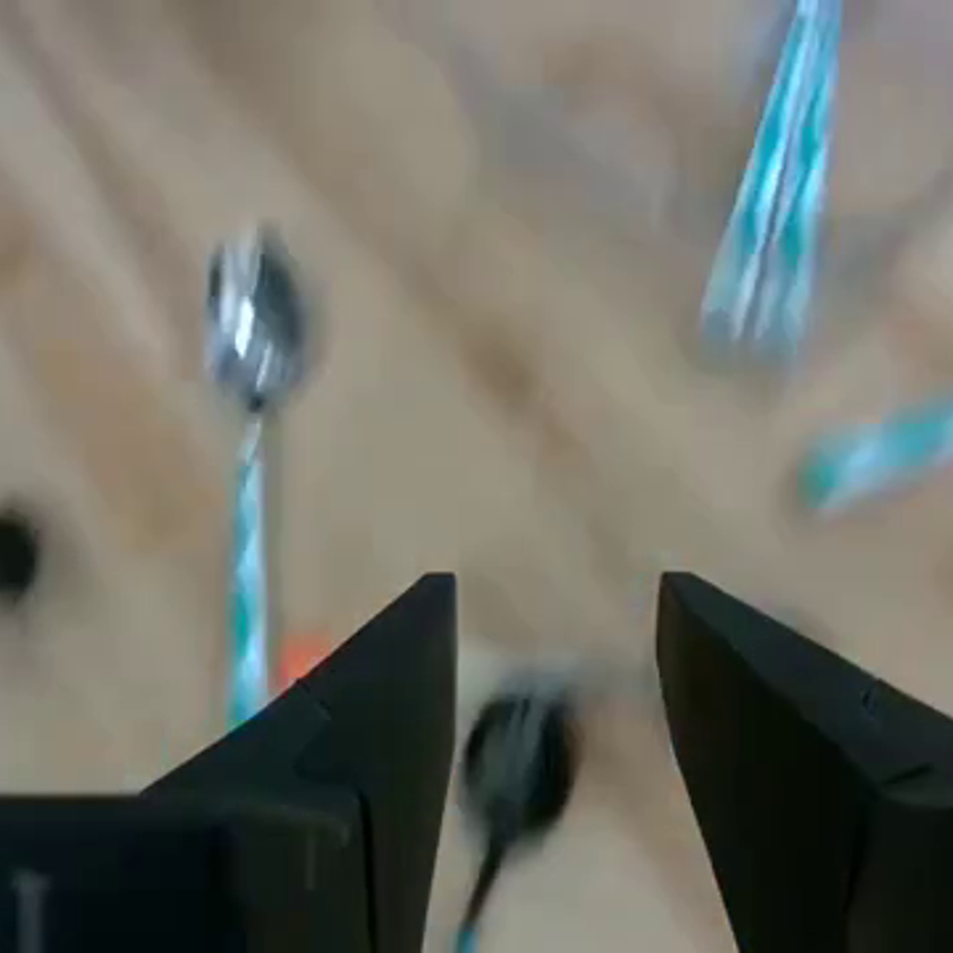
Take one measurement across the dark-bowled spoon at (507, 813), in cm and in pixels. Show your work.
Actual size: about 2.7 cm
Edge pixels: (471, 812), (561, 815)
Size in pixels = sqrt((561 - 471)^2 + (815 - 812)^2) = 90 px
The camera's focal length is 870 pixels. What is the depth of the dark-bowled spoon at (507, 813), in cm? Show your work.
Distance = focal length * actual size / size in pixels = 870 * 2.7 / 90 = 26.1 cm
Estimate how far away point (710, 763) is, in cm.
8.9
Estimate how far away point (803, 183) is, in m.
0.278
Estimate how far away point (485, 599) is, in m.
0.279
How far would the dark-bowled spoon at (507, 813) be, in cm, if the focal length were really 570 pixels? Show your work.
Distance = focal length * actual size / size in pixels = 570 * 2.7 / 90 = 17.1 cm
